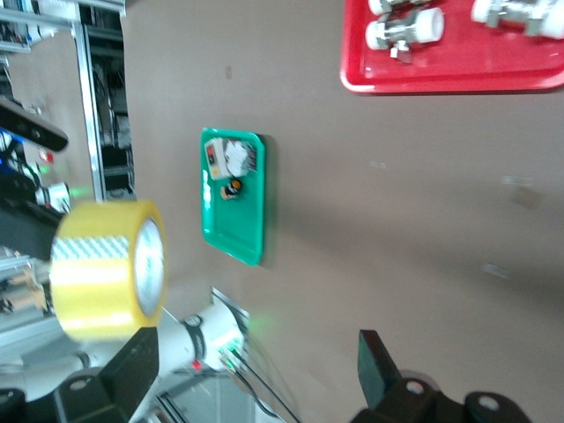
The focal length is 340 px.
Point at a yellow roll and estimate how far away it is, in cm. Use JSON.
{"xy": [108, 269], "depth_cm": 23.8}
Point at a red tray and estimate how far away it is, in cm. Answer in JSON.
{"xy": [477, 57], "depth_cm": 45.3}
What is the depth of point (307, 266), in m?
0.769
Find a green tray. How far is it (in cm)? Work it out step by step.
Location: (233, 222)
Edge pixels: (232, 130), (232, 256)
Apparent span = 256 - 130 = 126 px
Physical span ≈ 32.9 cm
Depth = focal length * physical span / apparent span = 340 * 32.9 / 126 = 88.8 cm
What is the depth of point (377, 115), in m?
0.581
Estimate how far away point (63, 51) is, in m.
1.905
